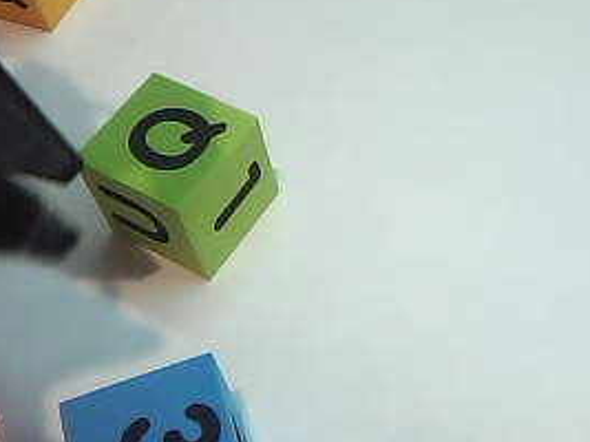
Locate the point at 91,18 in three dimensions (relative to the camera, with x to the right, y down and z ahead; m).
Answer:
(-0.100, -0.100, 0.505)

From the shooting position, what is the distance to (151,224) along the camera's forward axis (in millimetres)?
397

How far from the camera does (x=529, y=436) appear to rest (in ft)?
1.158

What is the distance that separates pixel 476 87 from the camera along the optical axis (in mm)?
444

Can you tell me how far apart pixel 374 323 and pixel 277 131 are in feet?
0.350

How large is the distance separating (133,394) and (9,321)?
0.104 m

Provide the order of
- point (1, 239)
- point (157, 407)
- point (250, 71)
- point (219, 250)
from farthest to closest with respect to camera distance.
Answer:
point (250, 71), point (219, 250), point (157, 407), point (1, 239)

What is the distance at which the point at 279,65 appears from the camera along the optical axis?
1.539 ft

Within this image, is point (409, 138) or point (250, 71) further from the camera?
point (250, 71)

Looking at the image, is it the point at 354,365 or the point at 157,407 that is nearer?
the point at 157,407

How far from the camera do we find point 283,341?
38.9cm

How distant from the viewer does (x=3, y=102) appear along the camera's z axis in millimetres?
303

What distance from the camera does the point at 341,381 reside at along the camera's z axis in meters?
0.376

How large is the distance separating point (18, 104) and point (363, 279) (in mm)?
154

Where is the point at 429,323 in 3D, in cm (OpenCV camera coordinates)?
(5.2, 3.9, 38.3)

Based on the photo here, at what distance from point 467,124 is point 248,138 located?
10.4 centimetres

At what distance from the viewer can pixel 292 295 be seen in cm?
40.0

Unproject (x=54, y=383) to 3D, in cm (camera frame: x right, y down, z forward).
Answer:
(-9.0, 6.1, 39.5)

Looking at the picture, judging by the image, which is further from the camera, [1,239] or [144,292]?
[144,292]

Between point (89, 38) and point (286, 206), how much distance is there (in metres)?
0.146

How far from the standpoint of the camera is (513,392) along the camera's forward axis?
363 millimetres

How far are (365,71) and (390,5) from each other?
0.143ft

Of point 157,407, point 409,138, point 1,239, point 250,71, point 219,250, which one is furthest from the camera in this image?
point 250,71
